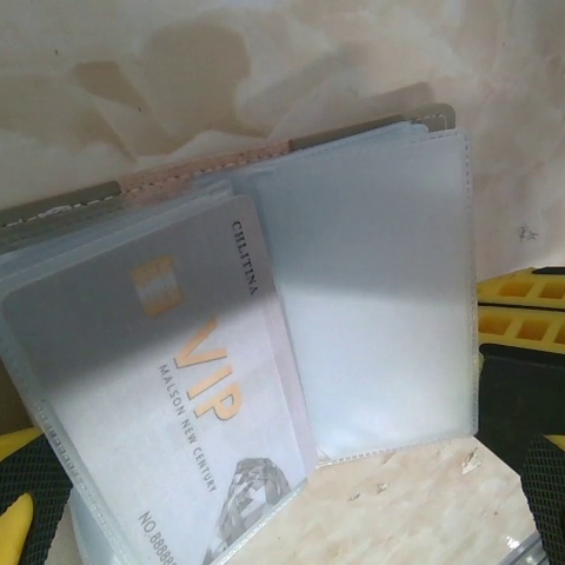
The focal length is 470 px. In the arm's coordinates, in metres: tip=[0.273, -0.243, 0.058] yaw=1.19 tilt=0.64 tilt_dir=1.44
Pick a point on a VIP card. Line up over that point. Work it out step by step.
VIP card: pixel (186, 389)
Spot straight below the gripper: (244, 406)
Error right in the image: about -0.015 m
Error up in the image: about 0.010 m
Image right, in the arm's axes = (cos(yaw), sin(yaw)) = (cos(1.19), sin(1.19)) = (0.372, 0.928)
Image up, in the arm's axes = (-sin(yaw), cos(yaw)) = (-0.928, 0.372)
Move = error right * image right + error up * image up = -0.015 * (0.372, 0.928) + 0.010 * (-0.928, 0.372) = (-0.015, -0.010) m
Target = tip + move = (0.273, -0.243) + (-0.015, -0.010) = (0.258, -0.253) m
Length of the move = sqrt((-0.015)^2 + (-0.010)^2) = 0.018 m
Lined up to begin with (within 0.02 m)? 0.018 < 0.02, so yes
